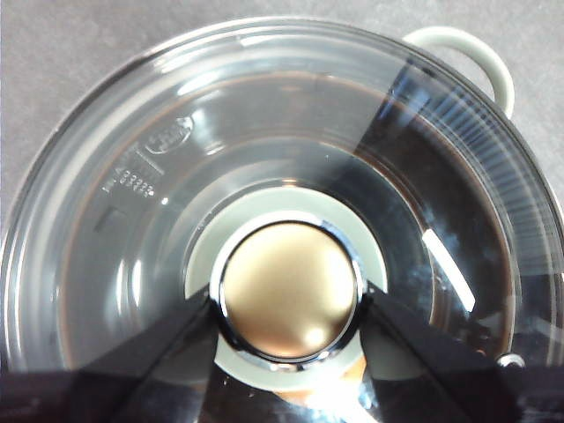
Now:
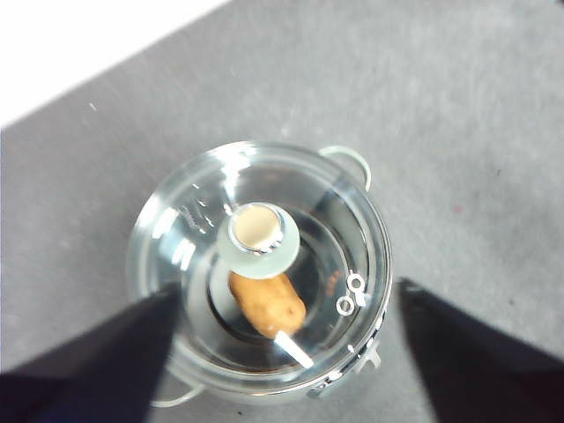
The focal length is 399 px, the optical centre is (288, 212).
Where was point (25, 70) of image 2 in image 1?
out of view
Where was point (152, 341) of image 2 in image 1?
on the gripper
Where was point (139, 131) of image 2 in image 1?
out of view
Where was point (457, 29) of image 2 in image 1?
out of view
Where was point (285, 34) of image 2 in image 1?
out of view
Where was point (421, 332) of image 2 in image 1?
on the gripper
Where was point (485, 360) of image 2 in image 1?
on the gripper
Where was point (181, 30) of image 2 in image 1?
out of view
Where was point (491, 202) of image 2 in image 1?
out of view
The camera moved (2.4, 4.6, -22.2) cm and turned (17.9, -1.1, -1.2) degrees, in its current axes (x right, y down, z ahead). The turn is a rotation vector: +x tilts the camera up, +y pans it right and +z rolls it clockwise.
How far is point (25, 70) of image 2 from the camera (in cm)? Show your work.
In image 1: out of view, so can't triangulate
Estimated depth: about 58.4 cm
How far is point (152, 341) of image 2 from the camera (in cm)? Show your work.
In image 1: it moves with the camera, so can't triangulate
Estimated depth: about 10.6 cm
